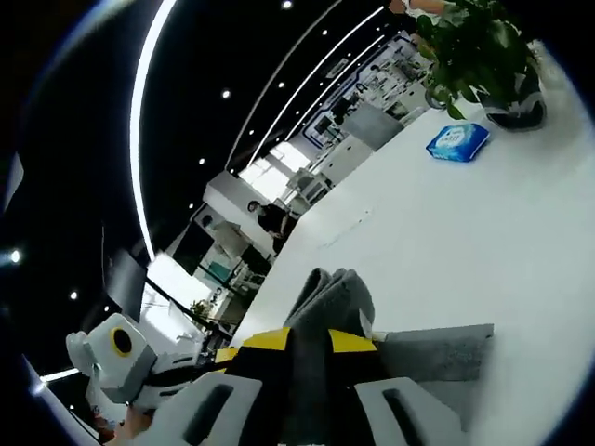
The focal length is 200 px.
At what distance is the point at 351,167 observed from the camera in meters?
2.55

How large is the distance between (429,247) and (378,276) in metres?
0.11

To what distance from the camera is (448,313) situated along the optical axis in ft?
0.57

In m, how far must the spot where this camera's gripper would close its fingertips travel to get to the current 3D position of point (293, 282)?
0.56

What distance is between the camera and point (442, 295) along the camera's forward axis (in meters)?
0.20

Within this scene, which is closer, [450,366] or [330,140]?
[450,366]

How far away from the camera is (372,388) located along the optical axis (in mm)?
50

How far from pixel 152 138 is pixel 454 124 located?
10.020 ft

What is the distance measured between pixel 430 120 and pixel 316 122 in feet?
17.53

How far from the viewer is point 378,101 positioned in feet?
7.73

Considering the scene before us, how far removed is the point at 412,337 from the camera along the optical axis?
0.630 feet

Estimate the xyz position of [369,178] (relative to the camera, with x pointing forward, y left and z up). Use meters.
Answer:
(0.738, -0.260, 0.239)

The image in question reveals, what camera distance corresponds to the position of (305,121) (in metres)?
5.20

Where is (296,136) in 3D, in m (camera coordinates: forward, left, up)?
(5.360, 0.275, 3.079)

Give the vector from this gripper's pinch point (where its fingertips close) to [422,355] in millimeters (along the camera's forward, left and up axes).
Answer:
(29, -116, -72)

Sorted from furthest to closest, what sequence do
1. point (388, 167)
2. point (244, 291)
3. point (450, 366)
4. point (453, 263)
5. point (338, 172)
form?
point (338, 172) → point (244, 291) → point (388, 167) → point (453, 263) → point (450, 366)

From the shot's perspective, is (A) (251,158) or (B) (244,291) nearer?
(B) (244,291)

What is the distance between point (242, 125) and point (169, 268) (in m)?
3.41

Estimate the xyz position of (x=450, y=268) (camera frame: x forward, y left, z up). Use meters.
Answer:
(0.212, -0.197, -0.041)

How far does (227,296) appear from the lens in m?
2.04

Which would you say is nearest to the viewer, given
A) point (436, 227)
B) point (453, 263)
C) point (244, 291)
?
point (453, 263)

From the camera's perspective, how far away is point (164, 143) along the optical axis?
2069 millimetres

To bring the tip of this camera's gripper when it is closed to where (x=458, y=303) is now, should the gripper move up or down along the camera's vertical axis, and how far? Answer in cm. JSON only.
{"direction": "down", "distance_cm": 2.2}

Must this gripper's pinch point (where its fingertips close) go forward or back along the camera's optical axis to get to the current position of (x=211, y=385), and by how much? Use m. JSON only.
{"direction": "back", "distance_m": 0.082}

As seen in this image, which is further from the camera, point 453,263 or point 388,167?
point 388,167

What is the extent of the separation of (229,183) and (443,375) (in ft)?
15.13

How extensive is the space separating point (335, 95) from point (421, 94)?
414.4 centimetres
